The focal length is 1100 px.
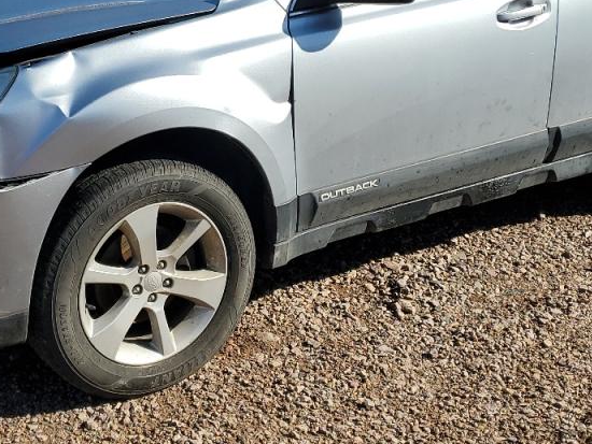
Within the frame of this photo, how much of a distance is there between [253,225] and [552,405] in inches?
45.2

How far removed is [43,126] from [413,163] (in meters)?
1.51

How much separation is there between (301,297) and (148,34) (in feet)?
4.61

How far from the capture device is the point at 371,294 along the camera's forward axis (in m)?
4.41

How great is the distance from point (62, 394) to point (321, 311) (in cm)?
109

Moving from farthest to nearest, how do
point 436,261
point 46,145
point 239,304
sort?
point 436,261
point 239,304
point 46,145

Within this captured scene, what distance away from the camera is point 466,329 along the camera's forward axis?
4163 mm

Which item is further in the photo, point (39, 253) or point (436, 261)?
point (436, 261)

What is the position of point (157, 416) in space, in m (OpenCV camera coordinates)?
(-0.44, 0.62, 3.53)

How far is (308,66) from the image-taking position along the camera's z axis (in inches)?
144

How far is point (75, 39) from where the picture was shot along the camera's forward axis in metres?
3.28

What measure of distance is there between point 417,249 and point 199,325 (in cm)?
146

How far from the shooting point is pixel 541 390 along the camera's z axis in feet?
12.4

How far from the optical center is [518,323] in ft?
13.9

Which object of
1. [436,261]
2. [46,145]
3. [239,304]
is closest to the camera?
[46,145]

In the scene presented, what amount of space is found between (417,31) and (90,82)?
1.28 meters

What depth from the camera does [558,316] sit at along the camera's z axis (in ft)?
14.1

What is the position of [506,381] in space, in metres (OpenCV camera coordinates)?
(0.71, 0.54, 3.83)

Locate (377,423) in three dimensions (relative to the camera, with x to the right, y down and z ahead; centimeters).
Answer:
(25, 63, 355)

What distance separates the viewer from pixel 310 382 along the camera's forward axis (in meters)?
3.77

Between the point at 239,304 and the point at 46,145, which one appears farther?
the point at 239,304

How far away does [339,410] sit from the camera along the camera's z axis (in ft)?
11.8
